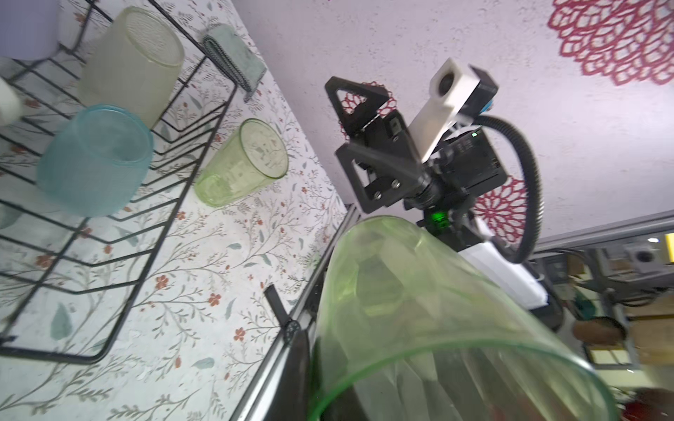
<question>To reach the frosted beige tumbler at (132, 69) in this image, which way should the teal tumbler at (94, 162) go vertically?</question>
<answer>up</answer>
<question>From the frosted beige tumbler at (132, 69) to the lilac tumbler at (38, 35): what is the 3D move in camera-relative left/right, up/down and forward/back? I need it in cm.</question>
<answer>8.9 to the left / 3.0 up / 0.4 back</answer>
